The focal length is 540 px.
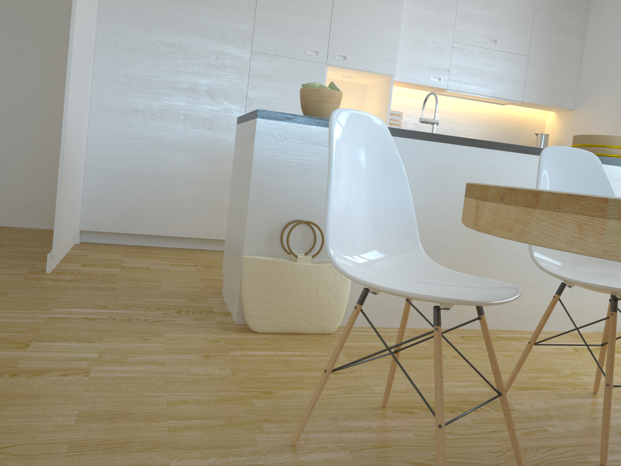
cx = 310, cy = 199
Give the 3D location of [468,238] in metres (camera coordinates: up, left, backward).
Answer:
(-0.20, -0.79, -2.67)

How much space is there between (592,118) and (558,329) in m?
2.84

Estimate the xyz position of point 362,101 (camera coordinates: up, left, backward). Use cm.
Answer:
(90, -49, -497)

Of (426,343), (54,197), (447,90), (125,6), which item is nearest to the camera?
(426,343)

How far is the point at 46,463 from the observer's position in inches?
47.5

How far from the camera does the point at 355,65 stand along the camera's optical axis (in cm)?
431

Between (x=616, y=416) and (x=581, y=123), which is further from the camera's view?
(x=581, y=123)

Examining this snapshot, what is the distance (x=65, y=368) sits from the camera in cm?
172

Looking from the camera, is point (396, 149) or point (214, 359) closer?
point (396, 149)

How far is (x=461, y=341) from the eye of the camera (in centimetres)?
249

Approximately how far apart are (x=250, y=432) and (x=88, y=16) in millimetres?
2840

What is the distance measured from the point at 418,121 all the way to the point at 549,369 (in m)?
3.27

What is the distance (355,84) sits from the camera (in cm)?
494

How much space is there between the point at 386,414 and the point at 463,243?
1235 mm

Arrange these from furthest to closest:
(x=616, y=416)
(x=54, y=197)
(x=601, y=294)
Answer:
(x=54, y=197)
(x=601, y=294)
(x=616, y=416)

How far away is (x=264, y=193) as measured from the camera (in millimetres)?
2360

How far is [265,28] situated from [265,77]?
369 millimetres

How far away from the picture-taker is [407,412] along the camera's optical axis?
5.48 ft

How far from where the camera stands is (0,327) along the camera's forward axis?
6.61 feet

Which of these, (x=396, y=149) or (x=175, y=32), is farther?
(x=175, y=32)

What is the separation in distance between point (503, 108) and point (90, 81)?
152 inches

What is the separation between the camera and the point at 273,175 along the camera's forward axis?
2365 mm

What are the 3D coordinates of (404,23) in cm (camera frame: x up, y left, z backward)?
(150, -81, -461)
